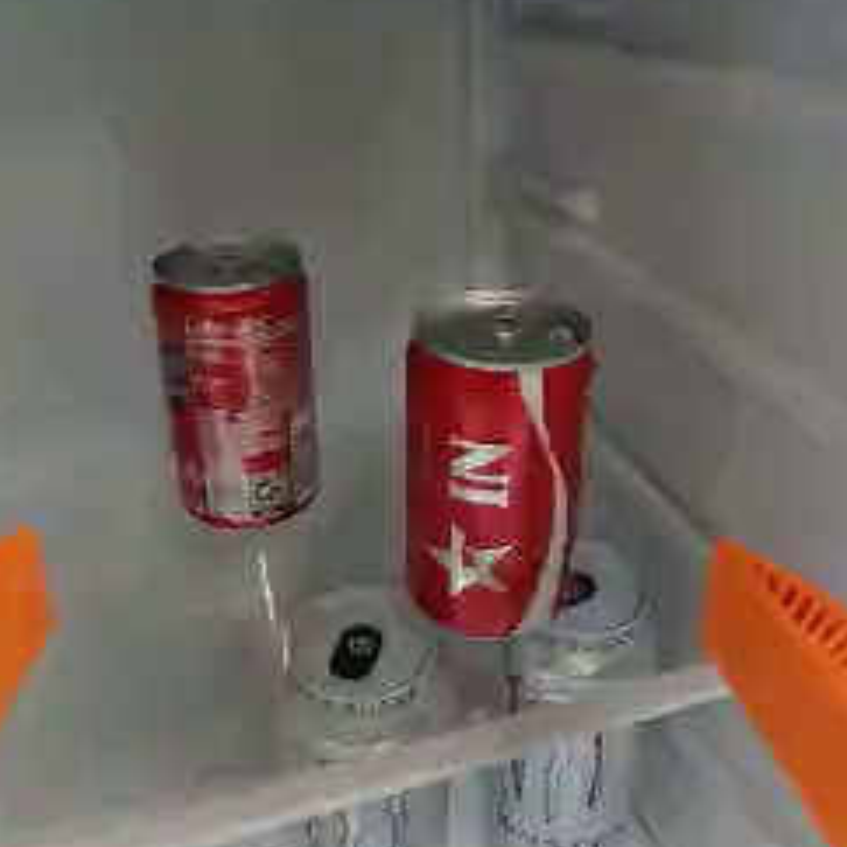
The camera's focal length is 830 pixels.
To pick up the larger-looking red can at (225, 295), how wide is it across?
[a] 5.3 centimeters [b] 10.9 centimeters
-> [a] 5.3 centimeters
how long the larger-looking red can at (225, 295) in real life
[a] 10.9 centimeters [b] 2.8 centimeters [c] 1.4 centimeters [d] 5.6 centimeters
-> [a] 10.9 centimeters
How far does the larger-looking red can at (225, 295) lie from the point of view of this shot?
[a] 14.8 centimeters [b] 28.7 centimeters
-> [b] 28.7 centimeters
